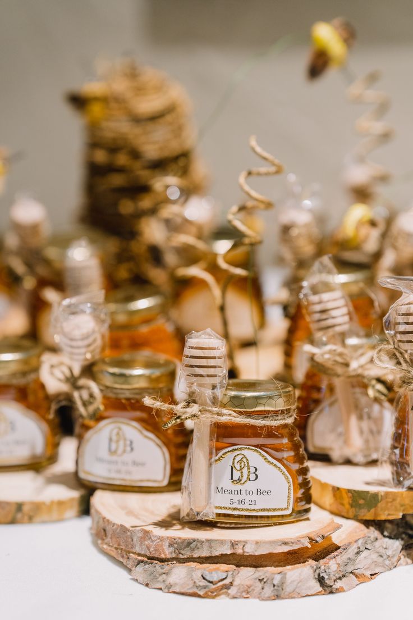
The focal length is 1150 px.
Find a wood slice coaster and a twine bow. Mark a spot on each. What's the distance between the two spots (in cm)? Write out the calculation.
Wood slice coaster: pixel (237, 550), depth ≈ 49.8 cm
Twine bow: pixel (217, 413), depth ≈ 50.1 cm
Difference in the image plane ≈ 5.9 cm
Depth difference = 50.1 - 49.8 = 0.3 cm
Straight-line distance = √(difference in the image plane² + depth difference²) = √(5.9² + 0.3²) = 5.9 cm
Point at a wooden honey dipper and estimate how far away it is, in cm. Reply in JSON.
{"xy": [203, 393], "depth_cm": 50.5}
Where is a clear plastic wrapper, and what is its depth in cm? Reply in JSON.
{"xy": [339, 377], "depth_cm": 55.3}
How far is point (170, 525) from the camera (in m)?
0.52
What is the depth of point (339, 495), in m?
0.53
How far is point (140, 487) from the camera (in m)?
0.55
